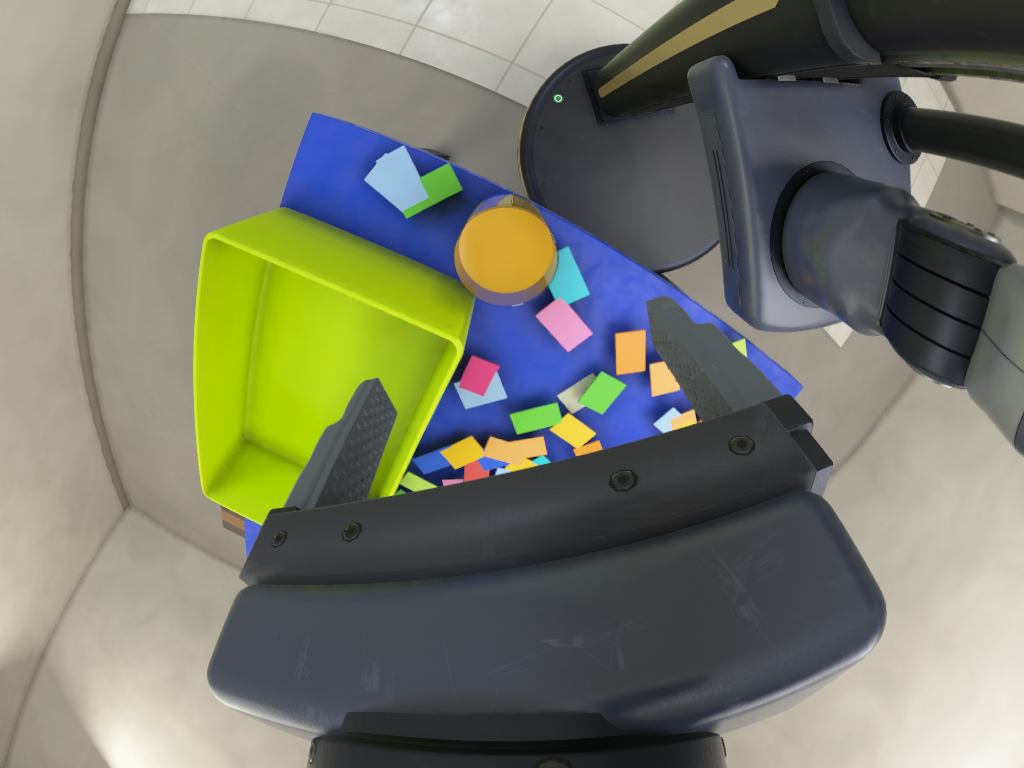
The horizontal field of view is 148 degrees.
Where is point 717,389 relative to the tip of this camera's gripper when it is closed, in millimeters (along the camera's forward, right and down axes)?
(-67, 51, 11)

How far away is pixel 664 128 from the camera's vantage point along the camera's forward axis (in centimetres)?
72.7

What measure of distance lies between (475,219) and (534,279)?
0.080 m

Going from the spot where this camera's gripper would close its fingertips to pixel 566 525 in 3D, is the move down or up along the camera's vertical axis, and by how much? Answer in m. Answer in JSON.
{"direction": "down", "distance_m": 0.031}

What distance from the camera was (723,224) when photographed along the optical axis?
0.353m

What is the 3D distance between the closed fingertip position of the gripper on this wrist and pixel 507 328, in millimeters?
345

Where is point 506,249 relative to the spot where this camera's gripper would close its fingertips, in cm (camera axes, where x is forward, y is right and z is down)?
(19.5, -0.5, -11.4)

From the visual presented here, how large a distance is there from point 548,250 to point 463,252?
3.10 inches

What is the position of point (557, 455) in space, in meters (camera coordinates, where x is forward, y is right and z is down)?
(0.610, 0.071, 0.112)

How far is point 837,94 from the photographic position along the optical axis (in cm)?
22.2

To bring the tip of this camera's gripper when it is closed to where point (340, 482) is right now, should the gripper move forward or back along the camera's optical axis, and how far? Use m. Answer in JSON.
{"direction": "back", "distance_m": 0.041}

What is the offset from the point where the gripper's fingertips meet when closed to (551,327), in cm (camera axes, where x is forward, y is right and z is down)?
(31.3, 4.7, -5.8)

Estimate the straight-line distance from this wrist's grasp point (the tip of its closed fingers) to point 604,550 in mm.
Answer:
109

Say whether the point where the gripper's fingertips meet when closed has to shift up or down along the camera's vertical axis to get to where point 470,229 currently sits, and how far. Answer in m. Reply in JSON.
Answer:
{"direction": "up", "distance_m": 0.131}

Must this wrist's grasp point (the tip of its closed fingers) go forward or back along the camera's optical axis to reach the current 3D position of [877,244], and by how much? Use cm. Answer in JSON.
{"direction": "forward", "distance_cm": 5.1}

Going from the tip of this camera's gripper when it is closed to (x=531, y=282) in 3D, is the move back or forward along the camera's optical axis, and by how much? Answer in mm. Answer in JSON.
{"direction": "forward", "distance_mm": 213}

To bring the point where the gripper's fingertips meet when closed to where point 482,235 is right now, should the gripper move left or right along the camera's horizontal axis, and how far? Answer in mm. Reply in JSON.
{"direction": "left", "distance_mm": 27}

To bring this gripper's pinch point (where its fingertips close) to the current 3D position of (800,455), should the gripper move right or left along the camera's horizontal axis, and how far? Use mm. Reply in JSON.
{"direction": "right", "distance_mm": 45}

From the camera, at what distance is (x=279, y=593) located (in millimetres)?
57

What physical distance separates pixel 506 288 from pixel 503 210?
0.075 m
